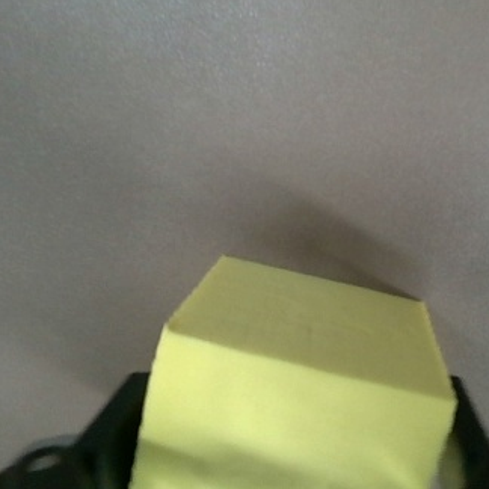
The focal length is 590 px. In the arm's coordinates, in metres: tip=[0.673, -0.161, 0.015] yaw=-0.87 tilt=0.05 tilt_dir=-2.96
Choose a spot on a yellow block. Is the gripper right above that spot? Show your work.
Yellow block: at (289, 408)
Where the gripper would land: (294, 417)
Offset right in the picture ≈ 0.004 m
Offset up in the picture ≈ 0.024 m
Picture right, in the arm's axes = (cos(yaw), sin(yaw)) = (cos(-0.87), sin(-0.87)) = (0.645, -0.764)
Picture up, in the arm's axes = (-sin(yaw), cos(yaw)) = (0.764, 0.645)
Move = offset right · picture right + offset up · picture up = 0.004 · (0.645, -0.764) + 0.024 · (0.764, 0.645) = (0.021, 0.012) m
Goal = tip + move = (0.673, -0.161) + (0.021, 0.012) = (0.694, -0.149) m
Length of the move = √(0.021² + 0.012²) = 0.024 m
Lined up (within 0.02 m)? 0.024 ≥ 0.02, so no
